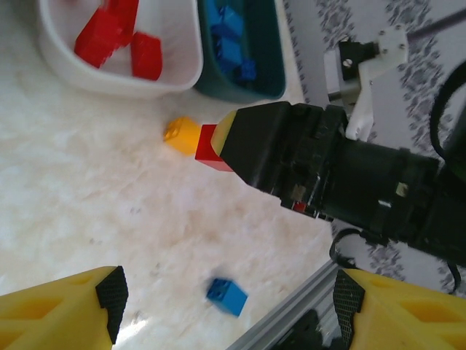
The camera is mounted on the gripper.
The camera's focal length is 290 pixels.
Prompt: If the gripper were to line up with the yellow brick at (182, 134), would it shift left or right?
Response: Left

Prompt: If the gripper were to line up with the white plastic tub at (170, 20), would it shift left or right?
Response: Left

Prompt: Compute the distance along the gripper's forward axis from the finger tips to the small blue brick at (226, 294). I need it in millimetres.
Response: 188mm

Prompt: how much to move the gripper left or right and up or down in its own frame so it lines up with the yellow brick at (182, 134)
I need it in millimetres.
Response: 58mm left, 33mm down

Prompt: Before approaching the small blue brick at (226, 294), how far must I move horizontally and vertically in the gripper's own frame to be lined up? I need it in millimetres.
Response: 5mm left, 217mm down

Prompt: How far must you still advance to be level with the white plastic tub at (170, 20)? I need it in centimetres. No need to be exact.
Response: 34cm

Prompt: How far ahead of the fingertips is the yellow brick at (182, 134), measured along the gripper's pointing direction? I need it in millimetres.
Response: 262mm

